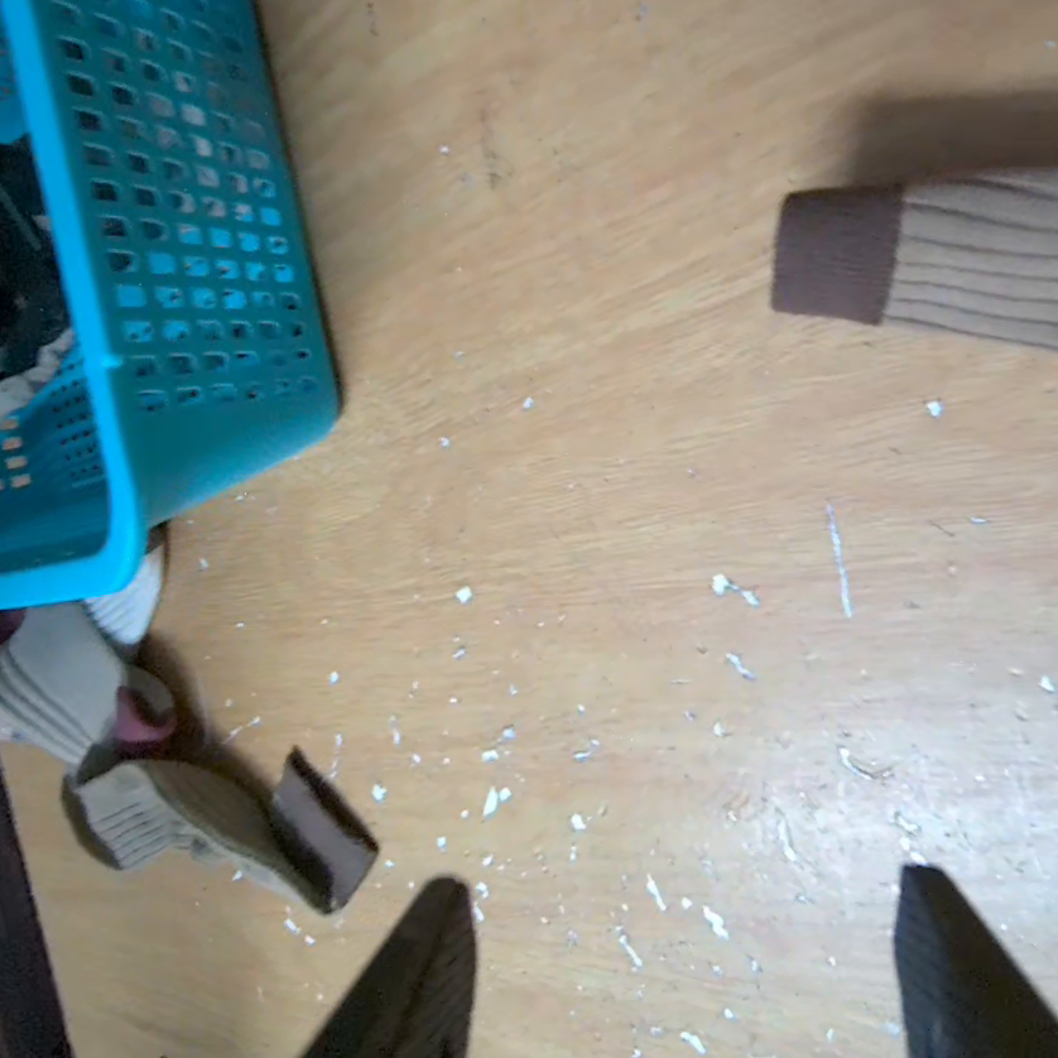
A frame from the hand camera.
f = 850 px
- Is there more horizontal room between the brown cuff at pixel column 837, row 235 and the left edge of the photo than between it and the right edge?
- Yes
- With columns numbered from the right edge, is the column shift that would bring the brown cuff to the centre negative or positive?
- Positive
